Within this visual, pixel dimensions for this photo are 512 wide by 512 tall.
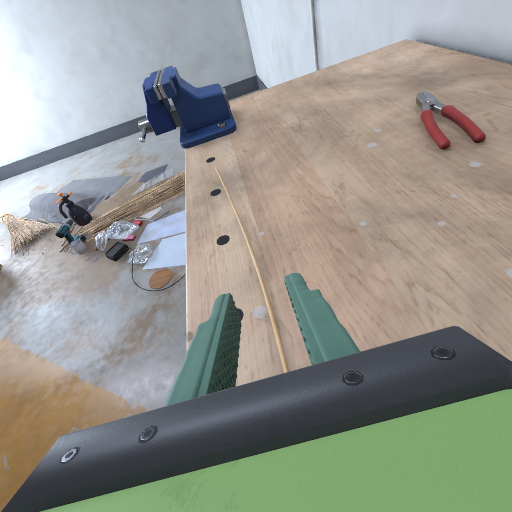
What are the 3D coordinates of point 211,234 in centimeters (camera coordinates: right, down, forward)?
(-6.2, -3.0, 37.8)

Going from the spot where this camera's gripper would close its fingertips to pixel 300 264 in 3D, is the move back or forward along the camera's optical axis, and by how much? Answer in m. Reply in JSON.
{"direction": "forward", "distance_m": 0.120}

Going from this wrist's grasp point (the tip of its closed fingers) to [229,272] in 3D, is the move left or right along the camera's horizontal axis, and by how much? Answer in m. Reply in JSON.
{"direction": "left", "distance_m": 0.036}

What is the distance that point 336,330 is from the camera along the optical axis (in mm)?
101

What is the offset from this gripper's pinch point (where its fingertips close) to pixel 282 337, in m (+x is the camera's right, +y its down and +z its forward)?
(0.020, 0.046, 0.069)

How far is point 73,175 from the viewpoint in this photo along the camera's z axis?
10.291ft

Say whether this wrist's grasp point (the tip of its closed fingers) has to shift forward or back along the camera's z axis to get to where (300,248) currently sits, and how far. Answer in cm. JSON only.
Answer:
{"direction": "forward", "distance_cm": 13.6}

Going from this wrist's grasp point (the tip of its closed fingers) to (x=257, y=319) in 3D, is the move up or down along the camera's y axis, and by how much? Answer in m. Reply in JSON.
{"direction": "down", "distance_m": 0.034}

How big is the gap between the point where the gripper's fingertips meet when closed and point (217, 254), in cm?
17.7

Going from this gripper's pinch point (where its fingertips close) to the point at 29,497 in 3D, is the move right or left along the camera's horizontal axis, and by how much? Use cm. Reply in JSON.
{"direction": "left", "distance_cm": 5.3}

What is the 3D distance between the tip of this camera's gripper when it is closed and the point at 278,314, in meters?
0.092

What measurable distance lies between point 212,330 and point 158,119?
589mm

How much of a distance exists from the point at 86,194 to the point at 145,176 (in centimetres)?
61.5

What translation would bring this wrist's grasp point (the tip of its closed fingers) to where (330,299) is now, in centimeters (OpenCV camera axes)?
(6.8, 1.3, 8.2)

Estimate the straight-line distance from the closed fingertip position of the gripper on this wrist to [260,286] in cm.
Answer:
11.4

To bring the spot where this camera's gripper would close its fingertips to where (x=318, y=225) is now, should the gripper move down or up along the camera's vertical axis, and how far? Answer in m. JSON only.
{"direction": "up", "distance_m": 0.067}

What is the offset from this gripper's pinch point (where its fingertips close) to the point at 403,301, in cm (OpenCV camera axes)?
(12.9, 1.1, 6.2)

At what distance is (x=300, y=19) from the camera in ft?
4.668

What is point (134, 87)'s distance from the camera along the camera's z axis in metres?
3.241

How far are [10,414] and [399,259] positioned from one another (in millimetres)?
1804
